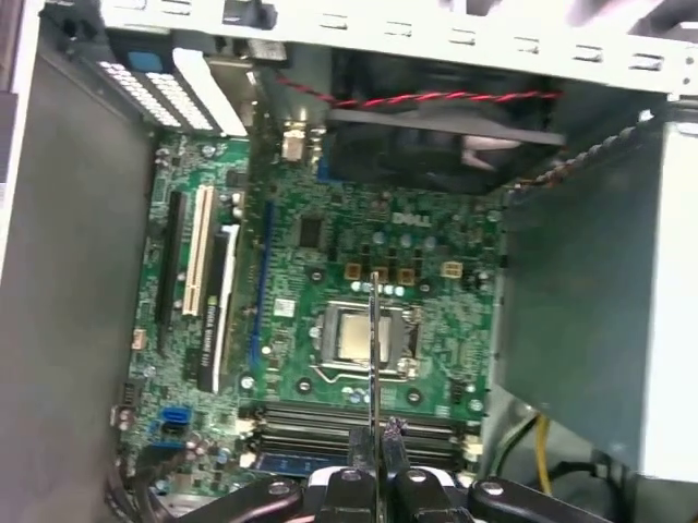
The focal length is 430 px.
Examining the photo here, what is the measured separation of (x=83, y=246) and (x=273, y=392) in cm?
14.7

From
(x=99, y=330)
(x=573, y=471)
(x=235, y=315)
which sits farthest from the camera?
(x=573, y=471)

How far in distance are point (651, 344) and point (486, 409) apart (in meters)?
0.165

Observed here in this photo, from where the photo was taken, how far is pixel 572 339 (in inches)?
8.44

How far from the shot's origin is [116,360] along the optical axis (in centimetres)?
27.7

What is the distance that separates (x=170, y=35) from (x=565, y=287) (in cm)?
21.5

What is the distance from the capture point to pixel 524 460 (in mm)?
307

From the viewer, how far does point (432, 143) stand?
0.187m

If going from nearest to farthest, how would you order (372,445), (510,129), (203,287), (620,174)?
(372,445) → (510,129) → (620,174) → (203,287)

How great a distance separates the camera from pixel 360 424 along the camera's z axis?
29.1 cm

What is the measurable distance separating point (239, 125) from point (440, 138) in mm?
144

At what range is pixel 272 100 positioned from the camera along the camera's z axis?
234mm

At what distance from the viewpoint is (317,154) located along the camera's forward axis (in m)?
0.298

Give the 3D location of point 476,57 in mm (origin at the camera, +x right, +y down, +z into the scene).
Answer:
(44, -72, 146)

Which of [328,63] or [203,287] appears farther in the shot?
[203,287]

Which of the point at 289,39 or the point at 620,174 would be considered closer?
the point at 289,39

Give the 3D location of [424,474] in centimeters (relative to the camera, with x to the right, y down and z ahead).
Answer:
(2.0, 5.4, 11.2)

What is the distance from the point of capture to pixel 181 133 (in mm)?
299

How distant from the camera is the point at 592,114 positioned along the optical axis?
0.189 metres

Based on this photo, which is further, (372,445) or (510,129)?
(510,129)

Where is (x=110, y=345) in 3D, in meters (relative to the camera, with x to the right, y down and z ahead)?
(-0.149, 0.049, 0.270)

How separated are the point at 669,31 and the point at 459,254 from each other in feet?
0.697

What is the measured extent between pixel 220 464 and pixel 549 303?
0.233m
